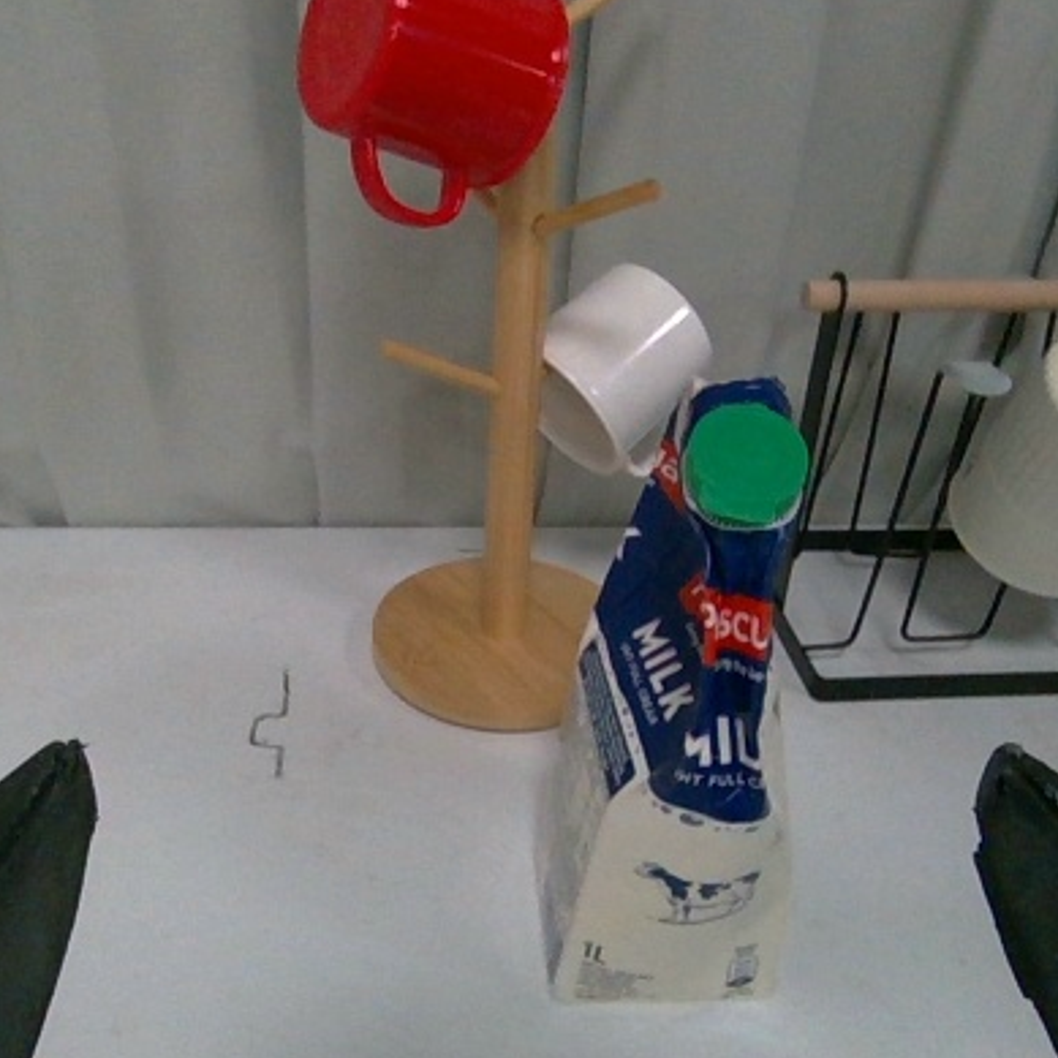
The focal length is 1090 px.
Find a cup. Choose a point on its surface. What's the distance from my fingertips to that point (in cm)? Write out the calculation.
Where the fingertips would meet: pixel (511, 754), depth ≈ 10.2 cm
Cup: pixel (431, 58), depth ≈ 34.0 cm
Ahead = object depth - fingertip depth = 34.0 - 10.2 = 23.8 cm
Right of the fingertips ≈ -0.4 cm
Down from the fingertips ≈ -16.8 cm
Total distance = √(ahead² + right² + down²) = √(23.8² + (-0.4)² + (-16.8)²) = 29.1 cm
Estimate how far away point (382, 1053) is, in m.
0.35
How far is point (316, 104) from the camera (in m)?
0.36
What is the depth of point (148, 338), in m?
0.54
